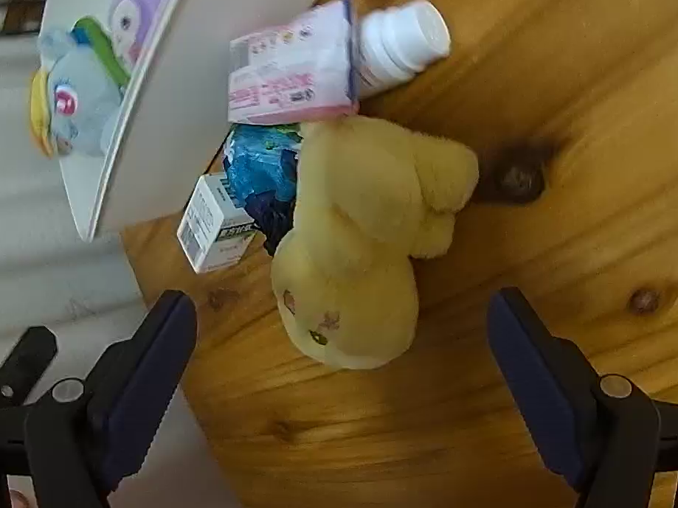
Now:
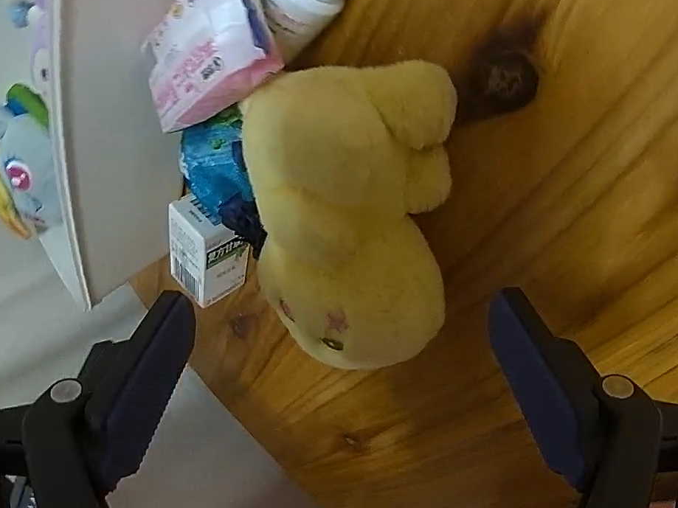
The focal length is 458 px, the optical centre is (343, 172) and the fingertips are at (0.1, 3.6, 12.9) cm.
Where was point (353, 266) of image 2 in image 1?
[358, 283]
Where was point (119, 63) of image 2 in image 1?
[208, 47]
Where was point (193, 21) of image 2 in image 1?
[299, 52]
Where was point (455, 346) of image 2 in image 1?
[408, 373]
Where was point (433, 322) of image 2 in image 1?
[401, 345]
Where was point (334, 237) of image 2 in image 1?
[356, 258]
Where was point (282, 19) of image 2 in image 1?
[365, 71]
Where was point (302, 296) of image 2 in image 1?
[310, 294]
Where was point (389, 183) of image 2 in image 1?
[409, 230]
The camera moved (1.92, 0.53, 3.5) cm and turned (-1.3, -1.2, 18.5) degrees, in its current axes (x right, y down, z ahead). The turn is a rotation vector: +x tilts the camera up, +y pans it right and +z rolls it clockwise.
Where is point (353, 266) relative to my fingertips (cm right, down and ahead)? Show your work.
Match in image 1: (358, 283)
Lens distortion: small
With the camera's turn undone = (358, 283) rotated by (1.3, 1.2, -18.5) degrees = (400, 260)
Shift in x = 400 - 353 = 47 px
Pixels from centre = 400 - 343 = 57 px
Depth = (focal length × move right - pixels from centre × move ahead) / shift = (458 × 1.92 - 57 × 3.5) / 47 = (879.36 - 199.5) / 47 = 679.86 / 47 = 14.5 cm
Right of the camera = (x - centre x) × depth / focal length = (353 - 343) × 14.5 / 458 = 0.3 cm
Down from the camera = (y - centre y) × depth / focal length = (266 - 172) × 14.5 / 458 = 3.0 cm
From the fingertips = (right, down, depth) - fingertips = (0.3, 3.0, 14.5) - (0.1, 3.6, 12.9) = (0.2, -0.6, 1.6) cm
Would closing now pinch that exact spot? no
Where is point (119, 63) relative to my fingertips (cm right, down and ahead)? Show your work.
Match in image 1: (208, 47)
Lens distortion: too large to triangulate
Depth by eye ≈ 18.3 cm
Right of the camera ≈ -10.1 cm
Down from the camera ≈ -4.9 cm
From the fingertips = (right, down, depth) - fingertips = (-10.1, -4.9, 18.3) - (0.1, 3.6, 12.9) = (-10.2, -8.5, 5.4) cm
Would closing now pinch that exact spot? no
